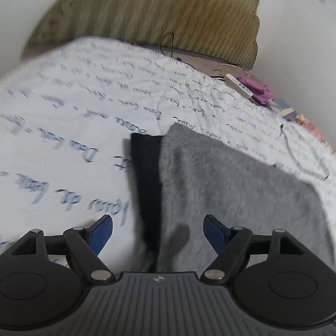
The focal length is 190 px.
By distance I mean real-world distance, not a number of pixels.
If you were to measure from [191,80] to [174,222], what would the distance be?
46.4 centimetres

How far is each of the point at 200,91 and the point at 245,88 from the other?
543 mm

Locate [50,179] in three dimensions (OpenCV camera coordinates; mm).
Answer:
(-113, 11, 164)

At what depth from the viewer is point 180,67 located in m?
0.545

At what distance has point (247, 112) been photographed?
0.540 meters

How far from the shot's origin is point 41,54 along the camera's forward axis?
20.46 inches

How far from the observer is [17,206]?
13.1cm

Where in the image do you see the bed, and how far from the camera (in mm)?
[44,124], 199 mm

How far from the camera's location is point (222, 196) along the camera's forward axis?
210 millimetres

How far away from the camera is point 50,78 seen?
25.9cm

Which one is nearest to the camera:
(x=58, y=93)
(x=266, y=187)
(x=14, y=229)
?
(x=14, y=229)

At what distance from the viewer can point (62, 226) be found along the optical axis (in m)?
0.143

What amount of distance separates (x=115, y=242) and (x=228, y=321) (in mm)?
135

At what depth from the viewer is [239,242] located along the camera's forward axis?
0.267 ft

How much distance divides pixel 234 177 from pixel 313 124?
2105mm

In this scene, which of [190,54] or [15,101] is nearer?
[15,101]

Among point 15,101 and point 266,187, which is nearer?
point 15,101

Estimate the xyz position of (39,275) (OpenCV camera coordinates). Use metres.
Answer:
(-0.045, 0.038, 0.050)
